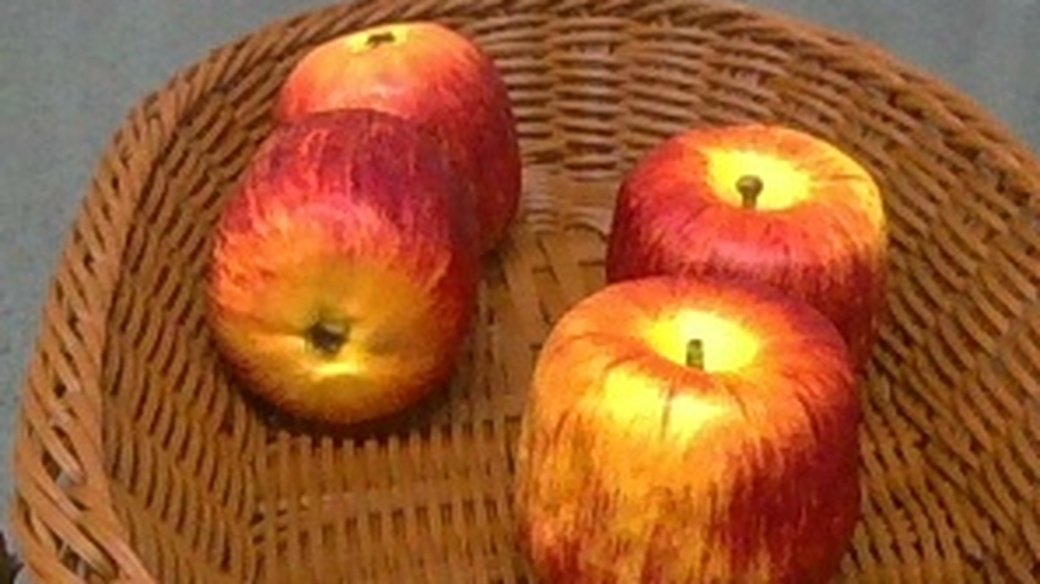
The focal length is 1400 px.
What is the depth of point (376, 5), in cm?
44.4
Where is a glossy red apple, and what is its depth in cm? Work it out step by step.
Pixel: (772, 208)
Edges: (623, 177), (885, 267)
Span in pixels = √((885 - 623)² + (267 - 177)²) = 277 px
Real span ≈ 6.6 cm
Distance = focal length × real span / span in pixels = 1400 × 6.6 / 277 = 33.4 cm
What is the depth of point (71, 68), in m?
0.566
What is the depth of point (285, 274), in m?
0.313
